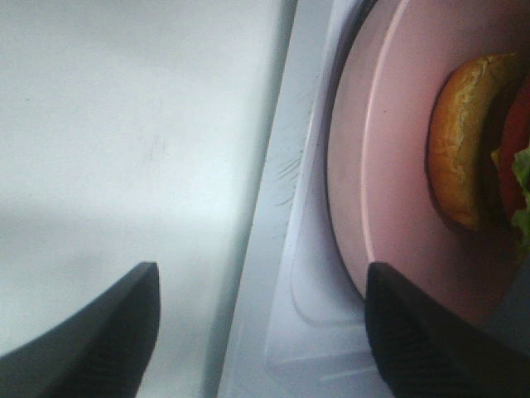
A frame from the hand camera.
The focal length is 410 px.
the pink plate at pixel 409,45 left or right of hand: Right
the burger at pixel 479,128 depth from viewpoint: 23.5 cm
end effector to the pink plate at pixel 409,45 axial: 13.9 cm
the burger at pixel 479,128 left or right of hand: Right
